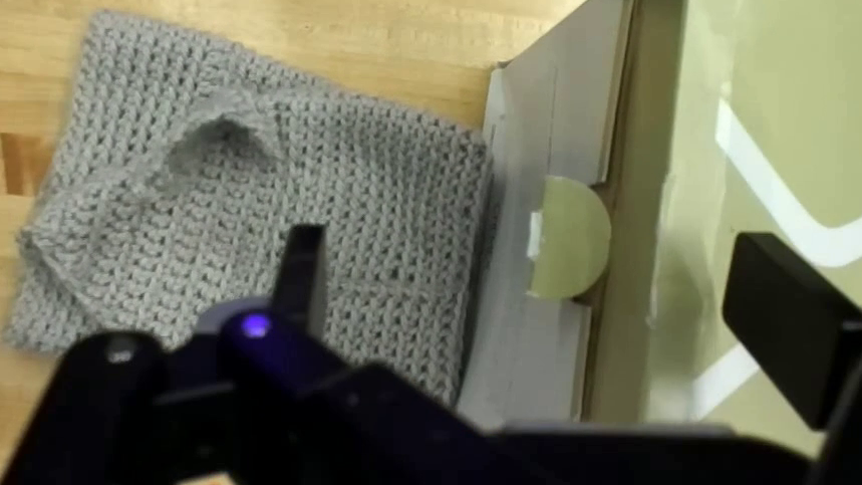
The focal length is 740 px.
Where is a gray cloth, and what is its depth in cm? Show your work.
Location: (254, 224)
Edge pixels: (44, 178), (481, 243)
Span in the image = sqrt((481 - 44)^2 + (243 - 178)^2) = 442 px
Real span ≈ 18.5 cm
Depth = focal length * real span / span in the image = 740 * 18.5 / 442 = 31.0 cm
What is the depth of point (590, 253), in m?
0.188
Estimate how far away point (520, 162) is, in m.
0.288
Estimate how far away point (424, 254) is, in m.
0.305
